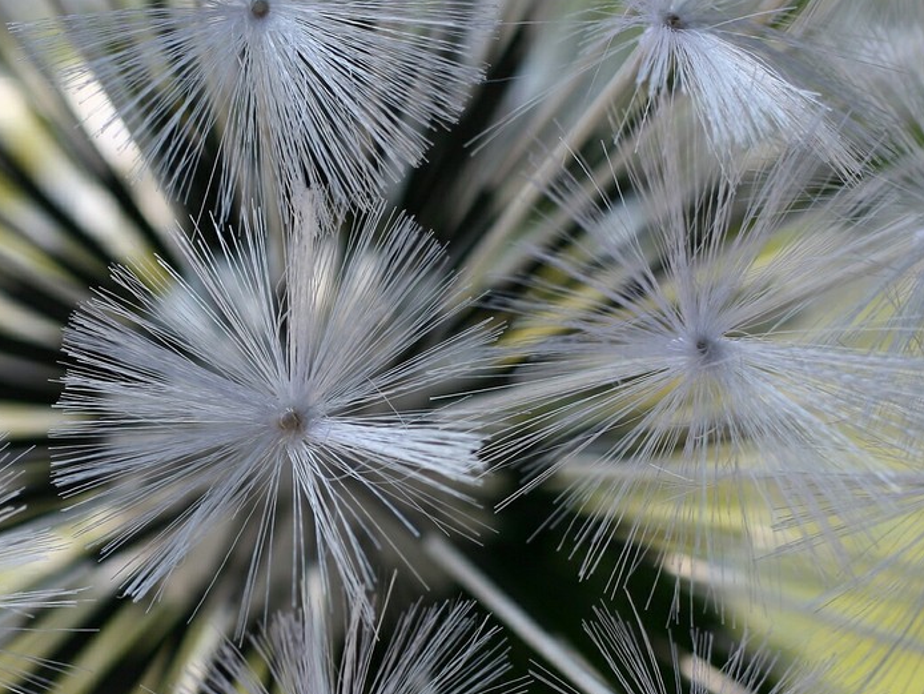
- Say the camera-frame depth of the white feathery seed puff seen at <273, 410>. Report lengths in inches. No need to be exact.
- about 4 inches
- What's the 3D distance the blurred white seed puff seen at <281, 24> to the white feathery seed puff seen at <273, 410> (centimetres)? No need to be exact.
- about 2 centimetres
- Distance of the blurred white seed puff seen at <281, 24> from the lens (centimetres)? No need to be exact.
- about 11 centimetres
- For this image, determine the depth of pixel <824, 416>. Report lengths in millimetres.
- about 112 millimetres
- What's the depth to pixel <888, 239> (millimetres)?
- about 116 millimetres
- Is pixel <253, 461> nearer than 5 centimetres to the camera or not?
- no
